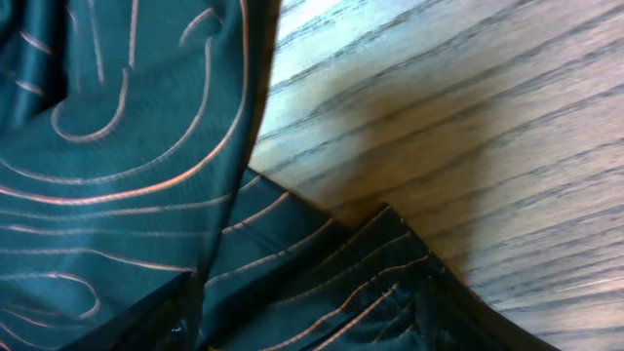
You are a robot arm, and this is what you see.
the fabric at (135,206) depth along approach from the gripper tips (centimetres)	1.3
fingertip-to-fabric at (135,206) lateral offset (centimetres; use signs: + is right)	-5.5
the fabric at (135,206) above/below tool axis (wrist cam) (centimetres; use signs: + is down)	-2.1
